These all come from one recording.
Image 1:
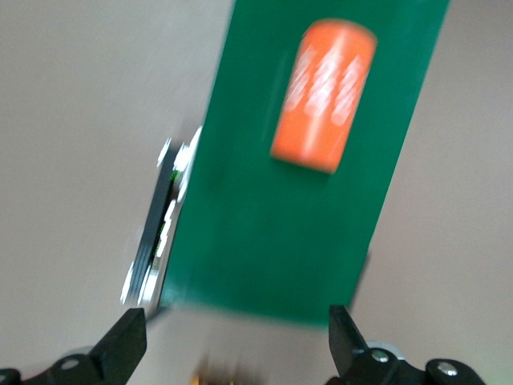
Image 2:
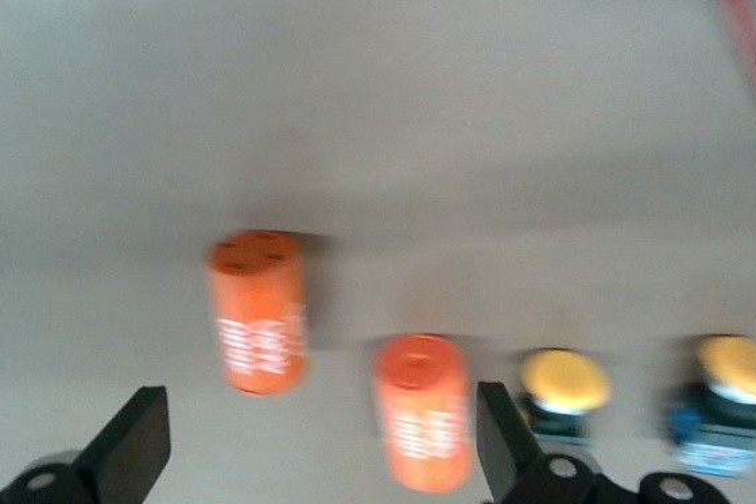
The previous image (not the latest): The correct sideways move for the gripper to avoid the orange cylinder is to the left.
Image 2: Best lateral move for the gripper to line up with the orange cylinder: left.
